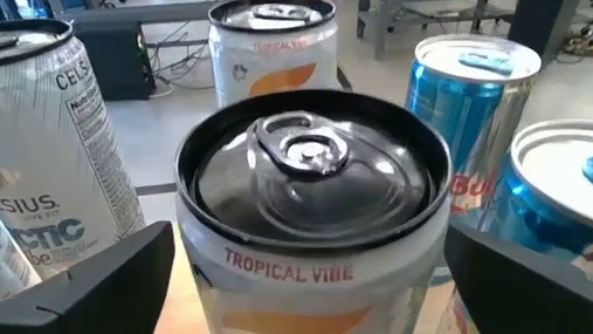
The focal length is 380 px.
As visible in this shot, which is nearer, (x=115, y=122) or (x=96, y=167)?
(x=96, y=167)

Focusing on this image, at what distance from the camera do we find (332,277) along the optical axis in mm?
80

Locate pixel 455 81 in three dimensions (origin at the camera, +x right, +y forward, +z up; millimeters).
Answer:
(66, 161, 36)

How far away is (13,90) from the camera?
12.4 centimetres

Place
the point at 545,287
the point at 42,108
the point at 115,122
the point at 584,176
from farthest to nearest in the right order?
the point at 115,122 → the point at 42,108 → the point at 584,176 → the point at 545,287

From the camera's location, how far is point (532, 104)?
2.514 m

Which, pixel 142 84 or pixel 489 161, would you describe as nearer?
pixel 489 161

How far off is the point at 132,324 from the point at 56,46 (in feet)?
0.355

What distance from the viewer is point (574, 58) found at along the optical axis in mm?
3063

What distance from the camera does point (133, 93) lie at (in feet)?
8.902

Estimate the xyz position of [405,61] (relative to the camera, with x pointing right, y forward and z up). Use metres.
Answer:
(0.878, 3.115, 0.854)

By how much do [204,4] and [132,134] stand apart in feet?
3.533

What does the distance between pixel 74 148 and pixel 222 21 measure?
78 millimetres

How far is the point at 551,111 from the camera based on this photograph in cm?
244.2

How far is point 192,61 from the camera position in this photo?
10.529 ft

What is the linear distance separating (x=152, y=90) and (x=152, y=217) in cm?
137.5

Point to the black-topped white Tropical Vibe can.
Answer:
[311,212]

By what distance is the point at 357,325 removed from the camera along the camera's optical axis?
0.285ft
